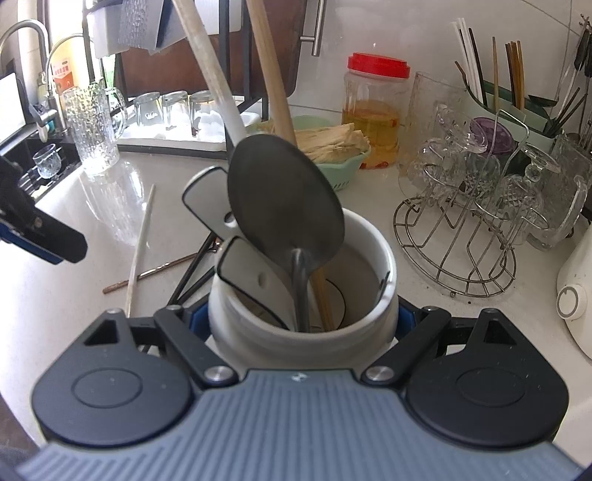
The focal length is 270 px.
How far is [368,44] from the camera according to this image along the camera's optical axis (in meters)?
0.374

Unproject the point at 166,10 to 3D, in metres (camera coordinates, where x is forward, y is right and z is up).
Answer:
(0.273, -0.196, 0.320)

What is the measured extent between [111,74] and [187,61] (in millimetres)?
234

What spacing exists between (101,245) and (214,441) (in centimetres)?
32.0

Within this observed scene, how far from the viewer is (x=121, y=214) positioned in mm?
308

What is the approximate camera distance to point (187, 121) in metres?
0.442

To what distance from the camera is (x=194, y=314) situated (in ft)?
0.308

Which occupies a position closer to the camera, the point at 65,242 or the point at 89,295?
the point at 65,242

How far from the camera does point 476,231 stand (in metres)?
0.286

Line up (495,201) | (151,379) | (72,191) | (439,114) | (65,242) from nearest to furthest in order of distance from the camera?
(151,379)
(65,242)
(495,201)
(439,114)
(72,191)

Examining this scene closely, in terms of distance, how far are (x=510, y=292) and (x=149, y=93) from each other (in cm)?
66.3

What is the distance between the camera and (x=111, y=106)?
15.85 inches

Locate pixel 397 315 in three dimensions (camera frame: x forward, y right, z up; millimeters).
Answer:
(94, 36, -32)

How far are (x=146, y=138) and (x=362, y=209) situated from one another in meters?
0.401

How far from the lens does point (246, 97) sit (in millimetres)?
401

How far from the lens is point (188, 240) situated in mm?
282

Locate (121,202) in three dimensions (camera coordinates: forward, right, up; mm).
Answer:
(328, -251, 36)

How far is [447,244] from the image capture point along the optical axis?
0.293 m

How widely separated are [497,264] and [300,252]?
0.283 metres

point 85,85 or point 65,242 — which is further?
point 85,85

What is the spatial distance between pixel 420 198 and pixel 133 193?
409 millimetres

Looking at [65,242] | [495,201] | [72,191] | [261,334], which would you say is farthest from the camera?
[72,191]
